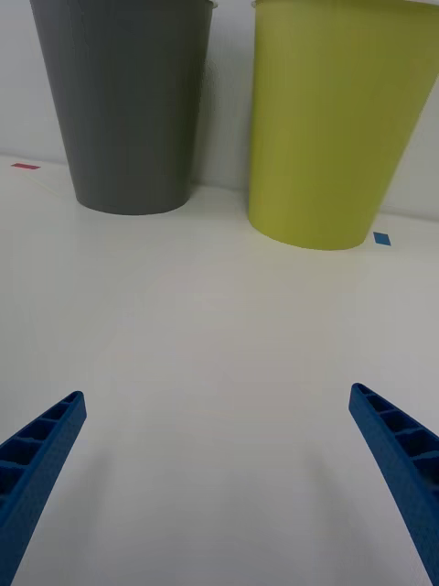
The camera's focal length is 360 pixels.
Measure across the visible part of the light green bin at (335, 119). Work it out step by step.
Physical span ≈ 16.9 cm
Opposite edges: (251, 120), (414, 126)
Span in pixels = √((414 - 251)² + (126 - 120)²) = 163 px
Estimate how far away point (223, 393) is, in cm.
22.9
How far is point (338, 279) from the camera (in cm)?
36.3
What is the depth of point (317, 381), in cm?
24.4
